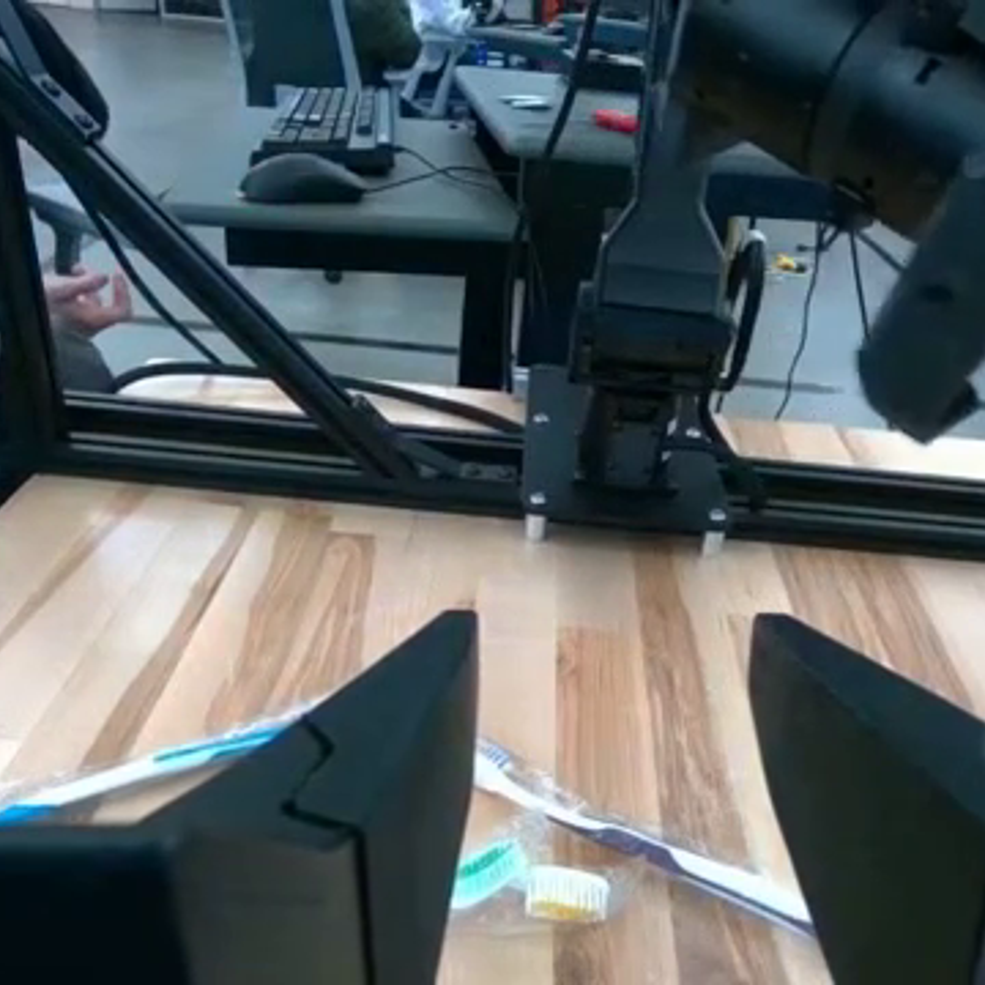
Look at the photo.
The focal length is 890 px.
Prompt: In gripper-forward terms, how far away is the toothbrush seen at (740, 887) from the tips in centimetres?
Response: 16.5

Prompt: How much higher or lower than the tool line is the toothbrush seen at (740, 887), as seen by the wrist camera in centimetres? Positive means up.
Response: -20.1

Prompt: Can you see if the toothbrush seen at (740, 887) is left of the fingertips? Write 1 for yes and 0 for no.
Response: 0

